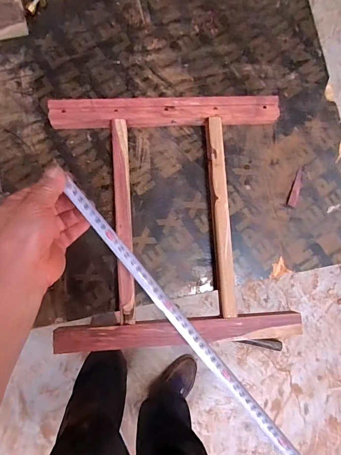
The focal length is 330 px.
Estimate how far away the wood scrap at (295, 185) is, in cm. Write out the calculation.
Edge pixels: (302, 168), (290, 207)
True size ≈ 6.2 cm
Size in the image = √((302 − 290)² + (207 − 168)²) = 41 px
Depth = focal length × true size / size in the image = 330 × 6.2 / 41 = 49.9 cm
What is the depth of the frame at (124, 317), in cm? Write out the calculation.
Edge pixels: (174, 96), (174, 345)
True size ≈ 35.0 cm
Size in the image = 345 − 96 = 249 px
Depth = focal length × true size / size in the image = 330 × 35.0 / 249 = 46.4 cm
